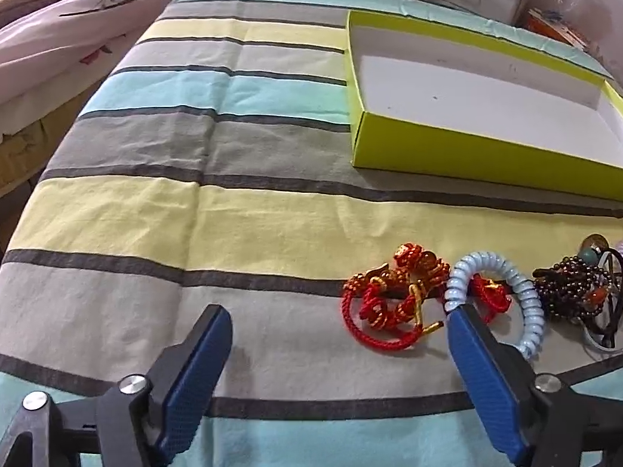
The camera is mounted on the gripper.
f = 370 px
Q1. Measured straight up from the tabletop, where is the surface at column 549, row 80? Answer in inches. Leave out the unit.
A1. 0.7

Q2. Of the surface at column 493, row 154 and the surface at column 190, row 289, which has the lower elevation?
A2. surface at column 190, row 289

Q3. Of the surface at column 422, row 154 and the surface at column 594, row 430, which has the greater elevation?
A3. surface at column 594, row 430

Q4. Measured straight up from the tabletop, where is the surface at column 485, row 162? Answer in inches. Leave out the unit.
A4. 0.7

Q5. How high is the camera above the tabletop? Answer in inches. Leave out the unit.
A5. 5.2

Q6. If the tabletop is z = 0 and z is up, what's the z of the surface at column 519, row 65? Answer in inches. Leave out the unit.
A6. 0.8

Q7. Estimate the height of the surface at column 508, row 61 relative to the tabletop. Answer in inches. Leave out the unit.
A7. 0.8

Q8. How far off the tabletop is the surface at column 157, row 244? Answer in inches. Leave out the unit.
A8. 0.0

